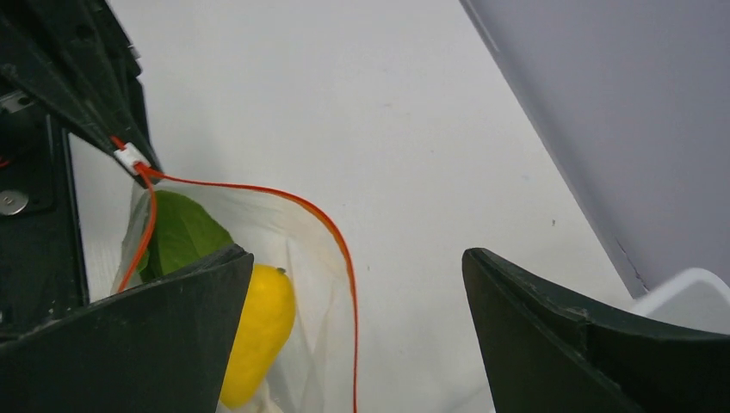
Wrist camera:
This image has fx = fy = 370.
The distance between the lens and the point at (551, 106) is 676 millimetres.
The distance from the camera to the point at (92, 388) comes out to 62 millimetres.
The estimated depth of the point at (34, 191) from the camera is 402 millimetres.
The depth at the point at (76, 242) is 399 millimetres.
